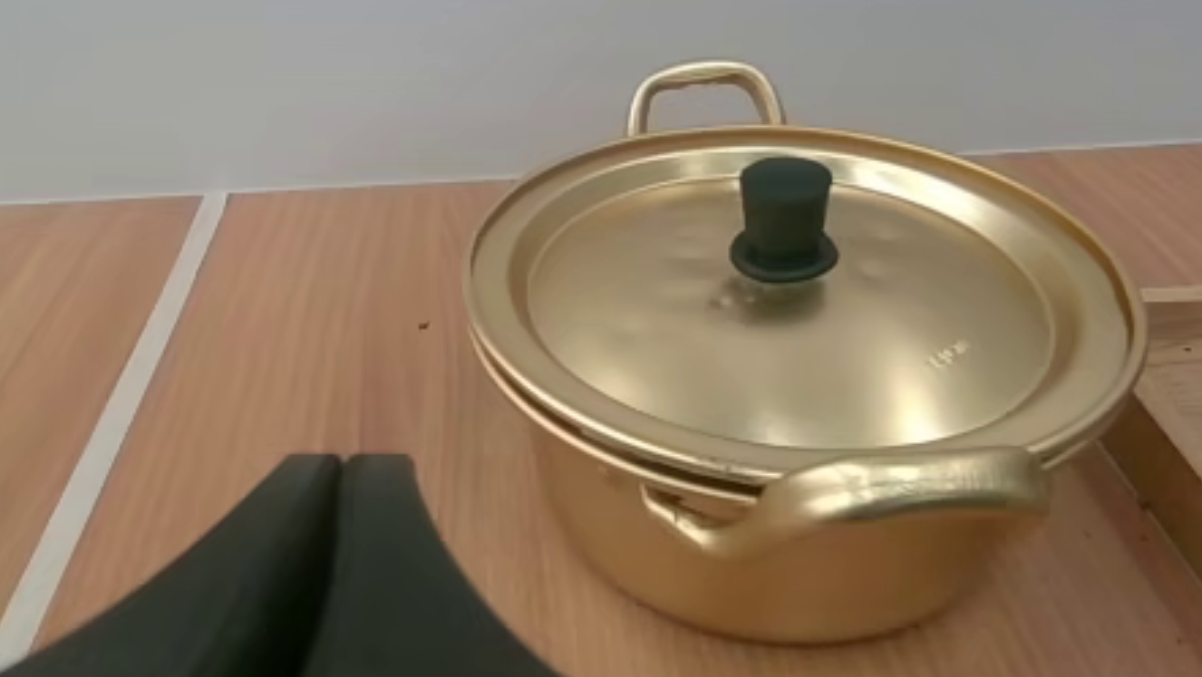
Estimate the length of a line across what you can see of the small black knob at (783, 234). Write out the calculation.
Physical size ~ 3.2 cm
Opposite edges: (783, 159), (783, 281)
Apparent size = 281 - 159 = 122 px
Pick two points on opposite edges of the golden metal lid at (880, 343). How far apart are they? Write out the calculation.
Physical size ~ 16.8 cm
Opposite edges: (519, 188), (1093, 435)
Apparent size = sqrt((1093 - 519)**2 + (435 - 188)**2) = 625 px
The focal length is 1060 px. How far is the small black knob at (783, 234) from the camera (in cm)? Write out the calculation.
Depth = focal length * physical size / apparent size = 1060 * 3.2 / 122 = 27.8 cm
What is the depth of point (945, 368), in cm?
24.1
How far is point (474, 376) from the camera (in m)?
0.37
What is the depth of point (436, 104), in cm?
47.9
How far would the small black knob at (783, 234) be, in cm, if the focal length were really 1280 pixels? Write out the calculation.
Depth = focal length * physical size / apparent size = 1280 * 3.2 / 122 = 33.6 cm
